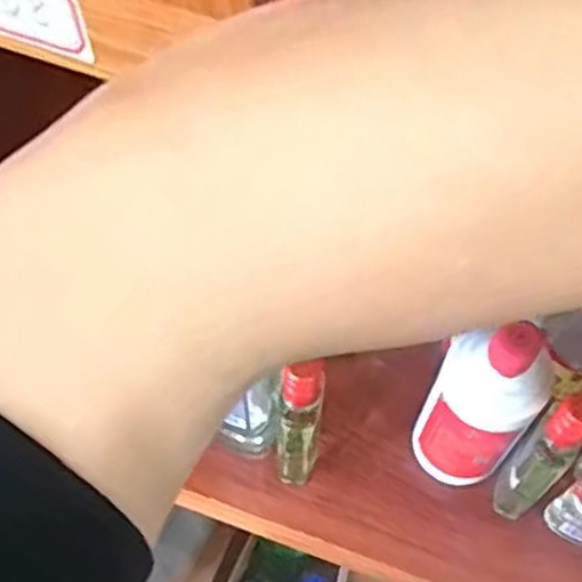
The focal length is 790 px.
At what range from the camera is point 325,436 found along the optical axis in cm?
66.8

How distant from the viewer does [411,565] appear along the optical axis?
2.026 ft

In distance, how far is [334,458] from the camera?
0.659 metres

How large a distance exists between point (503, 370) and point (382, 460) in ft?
0.575

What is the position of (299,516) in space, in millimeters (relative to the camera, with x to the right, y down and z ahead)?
(7, 191, 641)

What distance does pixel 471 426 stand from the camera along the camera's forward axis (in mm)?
546

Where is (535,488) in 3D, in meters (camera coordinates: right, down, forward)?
(0.202, 0.164, 0.629)

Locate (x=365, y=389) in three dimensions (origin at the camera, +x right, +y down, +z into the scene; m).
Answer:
(0.064, 0.086, 0.665)

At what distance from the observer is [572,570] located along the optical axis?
0.616m

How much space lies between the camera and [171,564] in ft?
4.550

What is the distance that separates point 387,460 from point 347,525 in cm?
6.5

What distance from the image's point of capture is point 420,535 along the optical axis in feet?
2.061

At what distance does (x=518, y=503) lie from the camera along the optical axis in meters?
0.633

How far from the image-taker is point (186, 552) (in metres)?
1.391
